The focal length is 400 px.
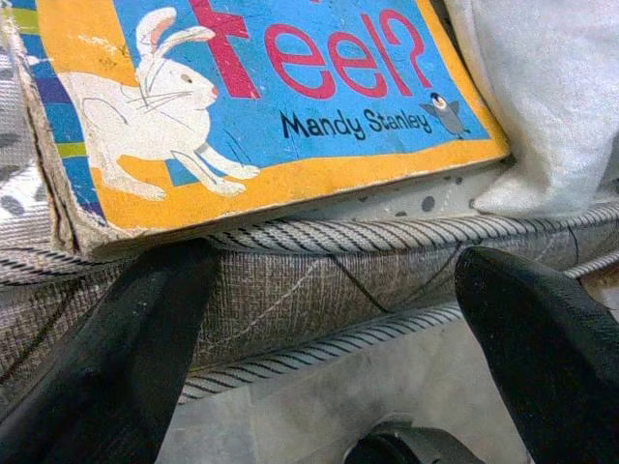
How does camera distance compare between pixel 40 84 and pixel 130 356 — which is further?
pixel 40 84

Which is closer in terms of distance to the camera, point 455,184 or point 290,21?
point 290,21

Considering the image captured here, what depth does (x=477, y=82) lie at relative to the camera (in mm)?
158

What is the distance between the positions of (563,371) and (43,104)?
0.356 feet

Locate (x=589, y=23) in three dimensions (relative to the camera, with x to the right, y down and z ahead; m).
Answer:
(0.090, -0.068, 0.128)

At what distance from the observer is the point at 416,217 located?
0.14 meters

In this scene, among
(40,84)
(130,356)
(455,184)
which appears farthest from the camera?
(455,184)

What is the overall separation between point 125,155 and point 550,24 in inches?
5.67

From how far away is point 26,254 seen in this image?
7.7cm

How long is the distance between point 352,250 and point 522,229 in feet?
0.27

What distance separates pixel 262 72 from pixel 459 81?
89 mm

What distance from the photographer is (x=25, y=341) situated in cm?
8.4

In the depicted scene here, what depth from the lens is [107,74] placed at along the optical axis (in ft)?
0.29

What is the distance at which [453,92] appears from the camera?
0.499 feet

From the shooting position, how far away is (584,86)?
130 millimetres

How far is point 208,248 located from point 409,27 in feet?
0.39

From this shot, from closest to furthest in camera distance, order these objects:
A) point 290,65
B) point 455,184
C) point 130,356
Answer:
point 130,356 < point 290,65 < point 455,184

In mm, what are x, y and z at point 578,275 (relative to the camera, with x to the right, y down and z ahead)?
(136, 22, 200)

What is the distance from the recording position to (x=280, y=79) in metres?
0.11

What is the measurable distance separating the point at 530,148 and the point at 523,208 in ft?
0.07

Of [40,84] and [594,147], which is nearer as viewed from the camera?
[40,84]

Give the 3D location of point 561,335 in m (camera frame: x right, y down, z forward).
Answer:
(0.041, 0.017, 0.065)

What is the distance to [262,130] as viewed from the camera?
0.330 feet
